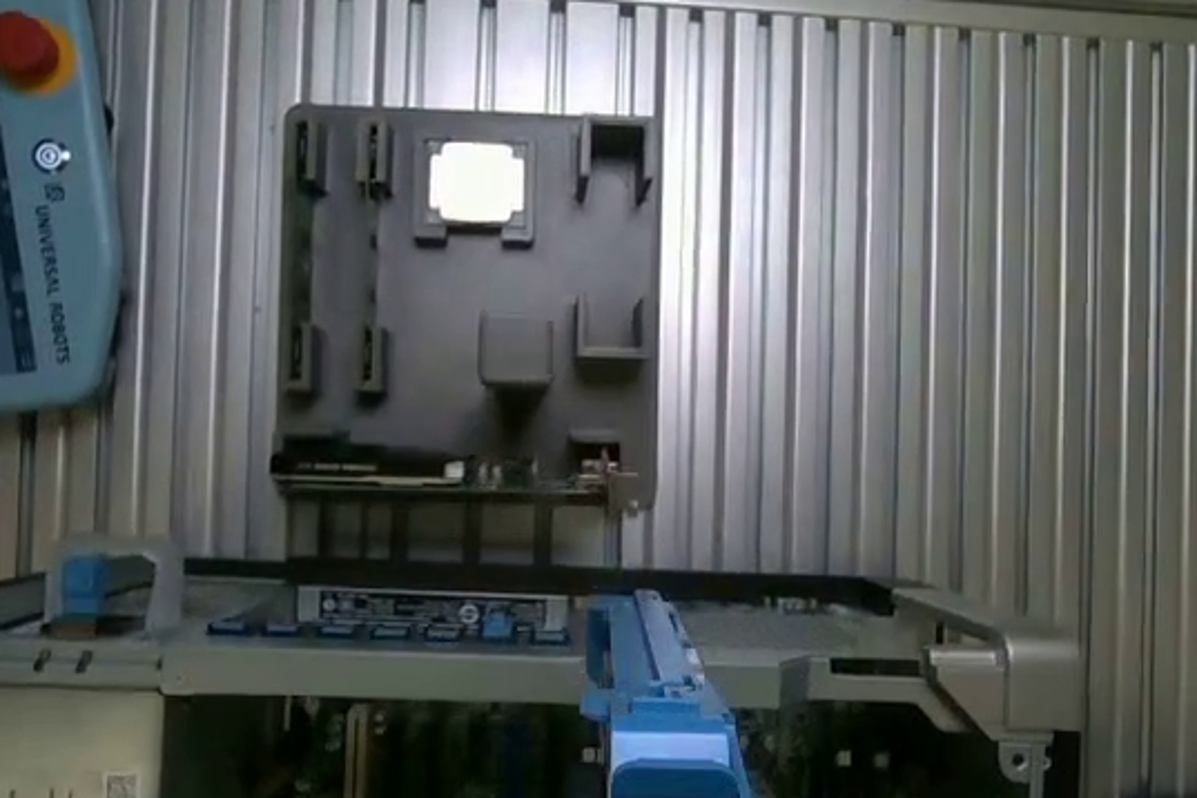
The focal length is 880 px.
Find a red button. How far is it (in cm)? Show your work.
Location: (21, 45)
Edge pixels: (22, 14), (22, 79)
Apparent size = 79 - 14 = 65 px
Actual size: about 3.0 cm
Distance = focal length * actual size / apparent size = 880 * 3.0 / 65 = 40.6 cm
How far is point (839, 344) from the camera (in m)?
0.497
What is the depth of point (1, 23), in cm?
41.0
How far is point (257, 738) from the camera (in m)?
0.412
